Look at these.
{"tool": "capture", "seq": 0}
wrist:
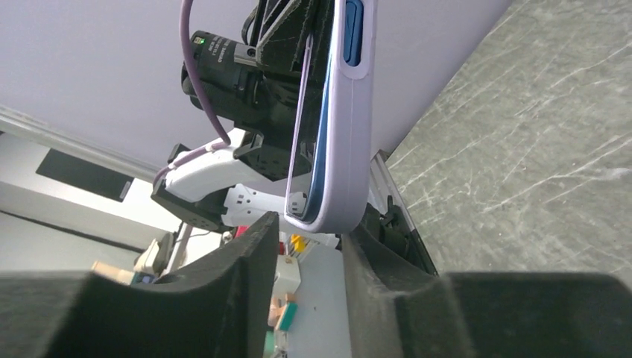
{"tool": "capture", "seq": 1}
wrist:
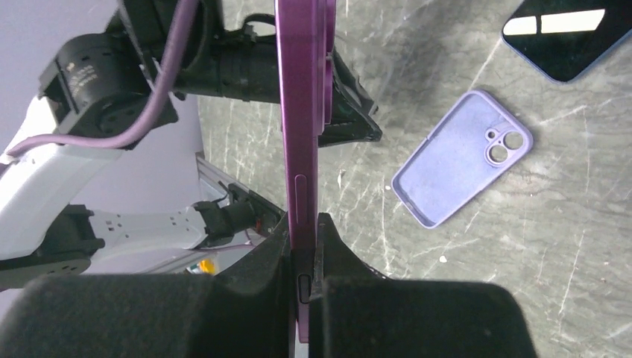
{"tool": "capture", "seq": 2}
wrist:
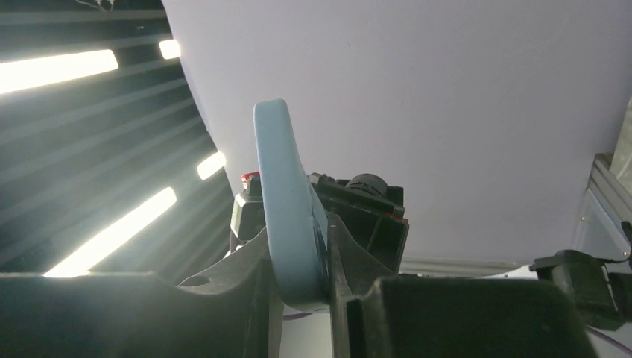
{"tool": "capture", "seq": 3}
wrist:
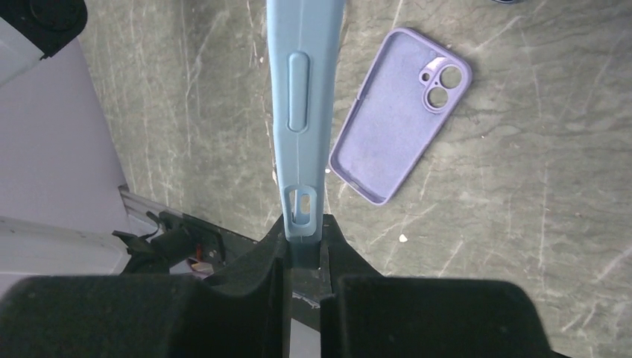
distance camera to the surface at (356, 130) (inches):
12.3
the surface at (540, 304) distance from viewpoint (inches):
10.5
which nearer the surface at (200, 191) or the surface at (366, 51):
surface at (366, 51)
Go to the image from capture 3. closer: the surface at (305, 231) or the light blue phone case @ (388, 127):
surface at (305, 231)
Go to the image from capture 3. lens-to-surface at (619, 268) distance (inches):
8.9
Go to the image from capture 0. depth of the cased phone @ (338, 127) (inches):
3.2
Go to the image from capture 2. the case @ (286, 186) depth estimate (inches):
4.0
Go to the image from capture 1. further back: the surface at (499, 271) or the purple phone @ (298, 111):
surface at (499, 271)
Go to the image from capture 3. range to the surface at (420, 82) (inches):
10.3
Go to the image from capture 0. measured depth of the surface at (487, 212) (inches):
19.0
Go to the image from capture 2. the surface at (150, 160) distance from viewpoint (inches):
84.3
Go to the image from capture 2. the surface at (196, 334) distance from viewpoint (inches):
1.9
